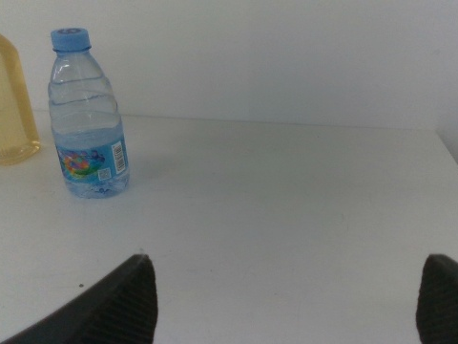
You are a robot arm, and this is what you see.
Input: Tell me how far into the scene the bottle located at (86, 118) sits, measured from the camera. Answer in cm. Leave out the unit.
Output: 40.5
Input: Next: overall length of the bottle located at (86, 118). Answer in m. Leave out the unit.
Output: 0.163
